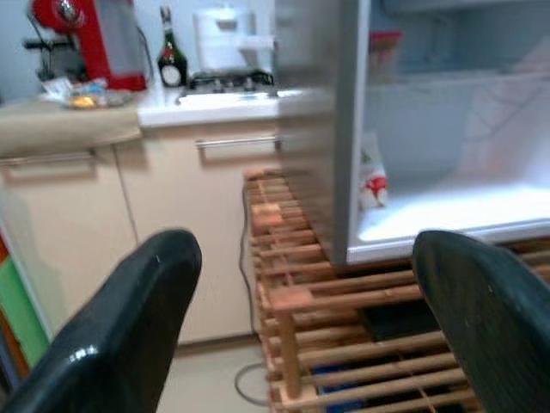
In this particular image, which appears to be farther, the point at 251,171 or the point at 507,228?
the point at 251,171

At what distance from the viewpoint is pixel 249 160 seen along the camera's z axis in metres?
0.85

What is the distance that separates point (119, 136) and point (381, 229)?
1.919 ft

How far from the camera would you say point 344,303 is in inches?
16.57

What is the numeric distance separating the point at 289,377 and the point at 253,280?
1.704 feet

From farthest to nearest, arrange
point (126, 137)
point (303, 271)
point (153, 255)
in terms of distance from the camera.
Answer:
1. point (126, 137)
2. point (303, 271)
3. point (153, 255)

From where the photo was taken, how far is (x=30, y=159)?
0.77 metres

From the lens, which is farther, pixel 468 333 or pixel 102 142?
pixel 102 142

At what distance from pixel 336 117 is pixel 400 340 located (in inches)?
15.69

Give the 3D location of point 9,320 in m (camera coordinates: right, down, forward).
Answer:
(-0.658, 0.281, 0.855)

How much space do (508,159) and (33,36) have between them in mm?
1384

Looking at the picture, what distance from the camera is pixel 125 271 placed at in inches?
2.79

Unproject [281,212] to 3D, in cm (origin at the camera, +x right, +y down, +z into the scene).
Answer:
(0.7, 1.1, 63.4)

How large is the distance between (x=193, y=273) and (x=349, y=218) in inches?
14.81

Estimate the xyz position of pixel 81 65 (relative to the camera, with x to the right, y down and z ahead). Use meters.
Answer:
(-0.645, -0.460, 1.138)

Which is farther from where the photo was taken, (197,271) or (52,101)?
(52,101)

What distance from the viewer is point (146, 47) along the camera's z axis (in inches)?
46.32

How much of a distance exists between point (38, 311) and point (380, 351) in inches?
34.99

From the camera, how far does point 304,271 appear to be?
487 mm

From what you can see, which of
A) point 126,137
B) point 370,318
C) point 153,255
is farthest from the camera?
point 126,137

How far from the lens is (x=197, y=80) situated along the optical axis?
105.9 cm

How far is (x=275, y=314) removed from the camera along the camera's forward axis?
0.41m

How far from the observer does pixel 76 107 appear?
0.78 metres
